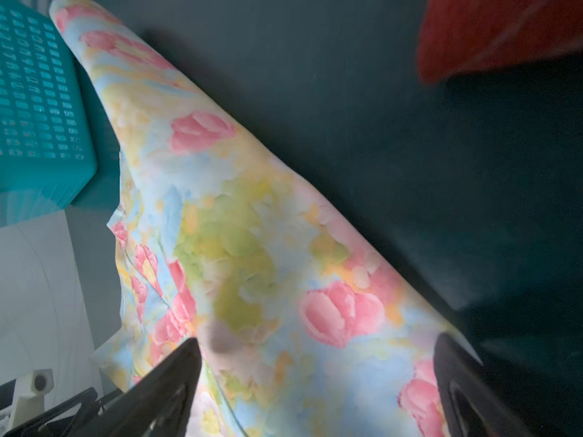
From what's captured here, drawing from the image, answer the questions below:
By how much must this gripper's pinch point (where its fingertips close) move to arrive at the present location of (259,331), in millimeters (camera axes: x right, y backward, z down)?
(-21, -10, -4)

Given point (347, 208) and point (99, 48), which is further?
point (99, 48)

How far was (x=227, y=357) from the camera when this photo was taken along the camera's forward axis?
0.338 ft

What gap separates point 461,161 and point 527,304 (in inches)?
1.98

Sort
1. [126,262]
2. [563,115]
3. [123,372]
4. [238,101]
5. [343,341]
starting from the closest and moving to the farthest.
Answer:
[563,115], [343,341], [238,101], [126,262], [123,372]

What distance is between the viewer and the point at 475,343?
0.287 feet

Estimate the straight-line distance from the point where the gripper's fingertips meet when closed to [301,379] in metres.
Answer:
0.015

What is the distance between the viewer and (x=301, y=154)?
130 millimetres

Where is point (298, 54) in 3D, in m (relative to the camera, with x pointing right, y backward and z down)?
(0.004, -0.122, -0.077)

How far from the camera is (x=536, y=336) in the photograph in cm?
7.5

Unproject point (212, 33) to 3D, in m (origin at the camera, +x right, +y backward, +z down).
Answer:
(-0.050, -0.162, -0.113)

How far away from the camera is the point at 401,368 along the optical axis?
94 mm

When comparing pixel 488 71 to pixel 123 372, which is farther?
pixel 123 372

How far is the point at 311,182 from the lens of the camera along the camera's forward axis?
0.419 feet

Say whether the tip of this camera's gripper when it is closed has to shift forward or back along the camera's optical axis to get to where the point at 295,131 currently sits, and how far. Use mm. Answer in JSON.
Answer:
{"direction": "forward", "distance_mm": 35}

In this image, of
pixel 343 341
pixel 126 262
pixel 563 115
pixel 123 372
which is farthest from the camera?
pixel 123 372

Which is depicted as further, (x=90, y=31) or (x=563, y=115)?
(x=90, y=31)

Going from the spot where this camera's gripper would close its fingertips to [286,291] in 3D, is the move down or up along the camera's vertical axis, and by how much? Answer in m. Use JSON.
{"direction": "up", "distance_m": 0.019}

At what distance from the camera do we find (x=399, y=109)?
0.094 metres

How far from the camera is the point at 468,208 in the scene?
8.3 centimetres

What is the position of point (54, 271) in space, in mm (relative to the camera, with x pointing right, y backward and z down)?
(-534, -618, 112)

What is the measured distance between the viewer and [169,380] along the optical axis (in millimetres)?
80

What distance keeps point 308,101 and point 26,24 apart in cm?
43.0

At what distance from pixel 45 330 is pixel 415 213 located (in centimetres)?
81.3

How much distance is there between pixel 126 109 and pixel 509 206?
7.06 inches

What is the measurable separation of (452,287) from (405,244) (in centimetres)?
2.3

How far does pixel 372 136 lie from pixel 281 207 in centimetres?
5.0
